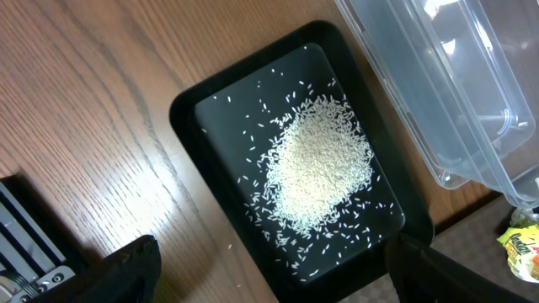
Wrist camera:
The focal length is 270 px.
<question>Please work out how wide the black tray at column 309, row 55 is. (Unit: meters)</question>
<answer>0.198</answer>
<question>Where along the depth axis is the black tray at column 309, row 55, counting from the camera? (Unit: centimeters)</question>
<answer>29.8</answer>
